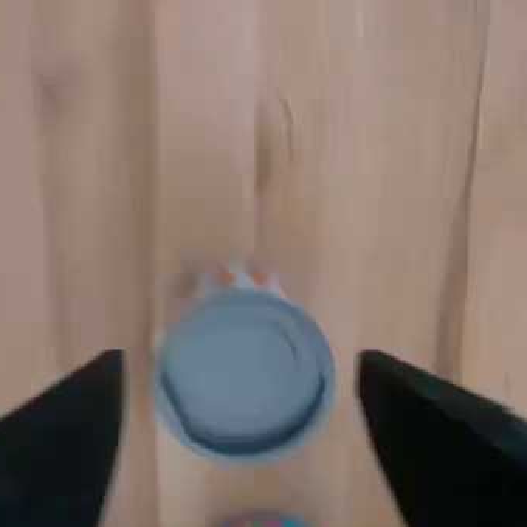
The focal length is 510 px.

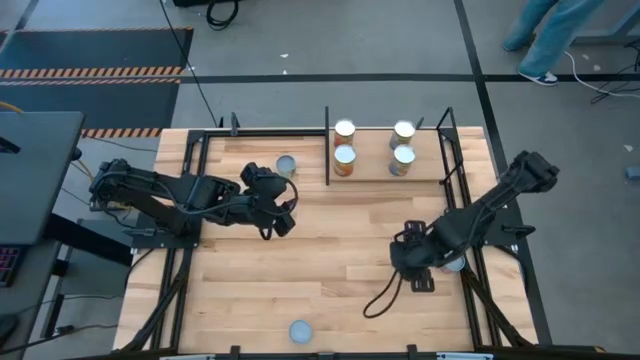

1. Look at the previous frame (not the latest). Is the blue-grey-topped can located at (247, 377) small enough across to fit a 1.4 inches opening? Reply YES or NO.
NO
